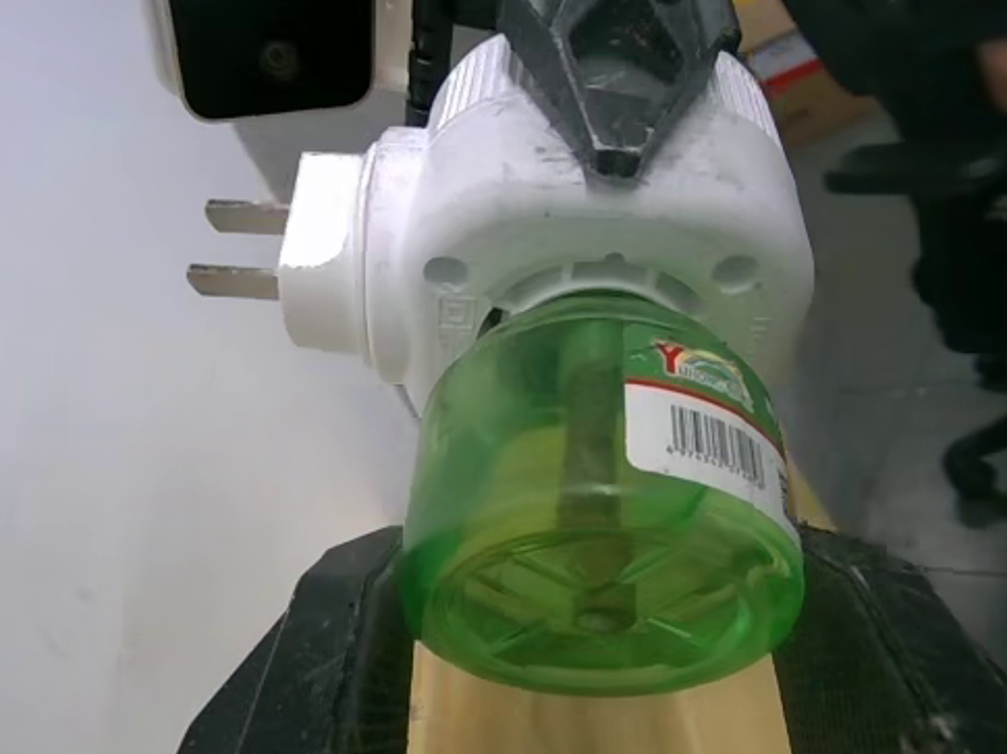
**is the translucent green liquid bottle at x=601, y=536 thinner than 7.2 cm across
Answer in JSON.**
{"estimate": true}

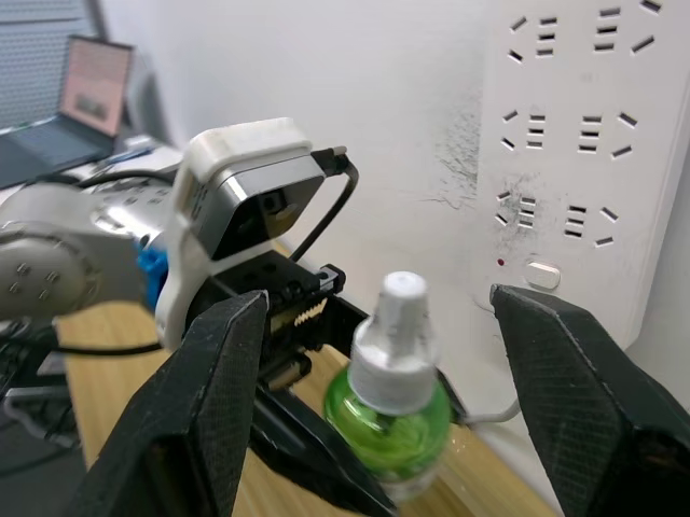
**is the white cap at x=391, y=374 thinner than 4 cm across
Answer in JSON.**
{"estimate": true}

